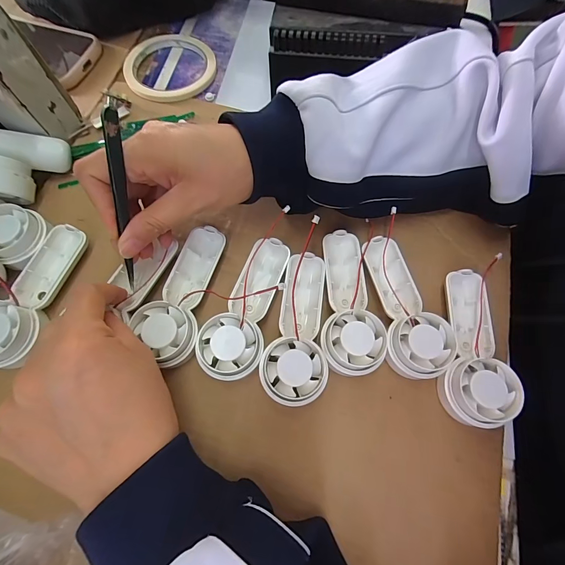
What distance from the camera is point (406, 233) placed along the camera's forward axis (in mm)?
288

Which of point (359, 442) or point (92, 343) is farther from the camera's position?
point (359, 442)

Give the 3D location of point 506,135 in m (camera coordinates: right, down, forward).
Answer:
(0.151, -0.099, 0.220)

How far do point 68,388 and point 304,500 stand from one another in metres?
0.161

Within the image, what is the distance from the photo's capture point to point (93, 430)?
0.157 meters

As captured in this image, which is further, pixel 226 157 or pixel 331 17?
pixel 331 17

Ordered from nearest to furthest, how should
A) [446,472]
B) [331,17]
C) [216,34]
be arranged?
[446,472], [331,17], [216,34]

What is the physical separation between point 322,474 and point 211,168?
0.704ft

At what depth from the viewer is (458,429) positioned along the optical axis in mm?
230

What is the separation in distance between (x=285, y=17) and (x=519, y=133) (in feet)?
0.656

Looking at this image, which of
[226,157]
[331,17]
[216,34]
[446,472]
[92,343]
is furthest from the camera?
[216,34]

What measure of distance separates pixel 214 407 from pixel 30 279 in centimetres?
17.0

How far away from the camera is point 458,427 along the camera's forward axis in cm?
23.0

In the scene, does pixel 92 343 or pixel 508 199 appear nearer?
pixel 92 343

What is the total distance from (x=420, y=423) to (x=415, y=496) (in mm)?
47

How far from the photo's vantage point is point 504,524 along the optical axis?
216 mm

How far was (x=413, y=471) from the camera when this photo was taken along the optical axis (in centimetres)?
22.4

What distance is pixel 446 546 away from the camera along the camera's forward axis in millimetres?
211

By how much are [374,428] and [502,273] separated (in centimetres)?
17.2

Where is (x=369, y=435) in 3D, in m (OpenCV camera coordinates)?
(0.062, 0.109, 0.230)

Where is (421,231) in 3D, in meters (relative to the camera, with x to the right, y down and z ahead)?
(0.123, -0.045, 0.288)

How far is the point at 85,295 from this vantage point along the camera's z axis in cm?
18.8

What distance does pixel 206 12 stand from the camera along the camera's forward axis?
1.223 feet
